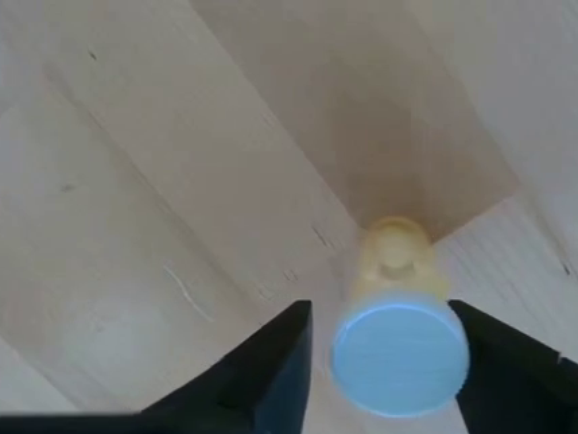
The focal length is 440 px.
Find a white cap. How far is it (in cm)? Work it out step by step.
Location: (402, 345)
Opposite edges: (332, 354), (468, 354)
Size in pixels = 468 - 332 = 136 px
Actual size ≈ 2.4 cm
Depth = focal length · actual size / size in pixels = 440 · 2.4 / 136 = 7.8 cm
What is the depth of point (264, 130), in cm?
13.0
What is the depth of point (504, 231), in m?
0.133
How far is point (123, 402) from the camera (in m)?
0.173
